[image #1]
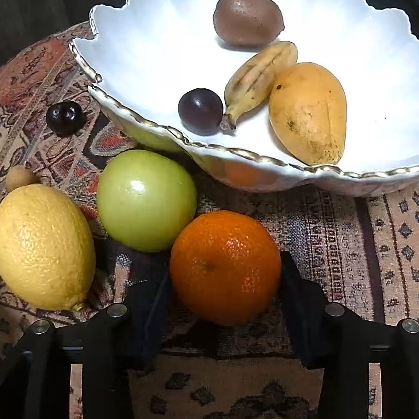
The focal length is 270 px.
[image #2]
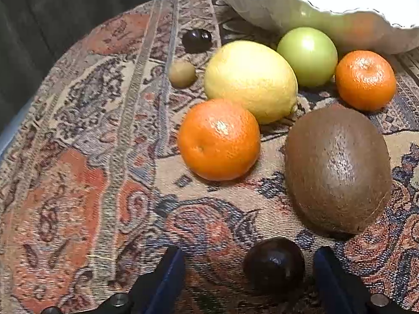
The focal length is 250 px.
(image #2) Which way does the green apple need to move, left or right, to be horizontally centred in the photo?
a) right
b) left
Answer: b
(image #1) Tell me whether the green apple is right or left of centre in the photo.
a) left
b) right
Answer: a
